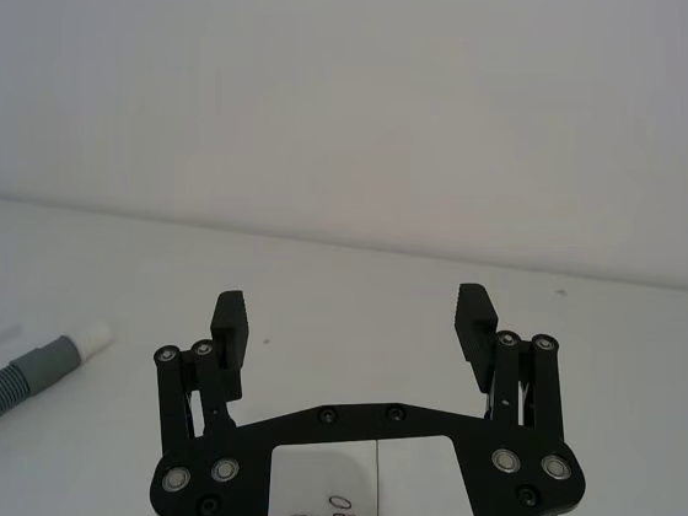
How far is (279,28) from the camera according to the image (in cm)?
38.7

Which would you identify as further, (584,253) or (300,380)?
(584,253)

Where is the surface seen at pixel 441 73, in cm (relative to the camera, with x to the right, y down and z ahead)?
(7.8, -14.8, 38.5)

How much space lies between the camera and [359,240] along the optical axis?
1.591ft

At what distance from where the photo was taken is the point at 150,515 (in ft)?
0.825

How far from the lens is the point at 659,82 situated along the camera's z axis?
0.364 m

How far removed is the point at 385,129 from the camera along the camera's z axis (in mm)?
418

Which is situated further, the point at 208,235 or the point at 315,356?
the point at 208,235

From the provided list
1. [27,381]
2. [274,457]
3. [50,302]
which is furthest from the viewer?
[50,302]

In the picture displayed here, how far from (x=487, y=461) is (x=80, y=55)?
0.478 m

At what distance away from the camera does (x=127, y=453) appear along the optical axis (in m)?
0.280

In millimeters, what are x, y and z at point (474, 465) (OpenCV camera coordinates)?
(29, 46, 108)

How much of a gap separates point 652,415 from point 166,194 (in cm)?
46.1

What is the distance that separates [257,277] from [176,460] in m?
0.323

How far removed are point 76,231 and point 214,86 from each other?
204mm

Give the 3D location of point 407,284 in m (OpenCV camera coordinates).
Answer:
(0.056, 0.023, 0.431)

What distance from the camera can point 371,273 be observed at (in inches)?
17.43

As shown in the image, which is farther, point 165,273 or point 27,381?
point 165,273

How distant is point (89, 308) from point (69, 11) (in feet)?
0.847

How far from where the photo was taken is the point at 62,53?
429mm

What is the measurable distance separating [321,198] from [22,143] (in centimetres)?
31.7

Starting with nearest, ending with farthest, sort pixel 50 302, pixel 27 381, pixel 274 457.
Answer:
pixel 274 457
pixel 27 381
pixel 50 302

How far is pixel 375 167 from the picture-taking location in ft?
1.443
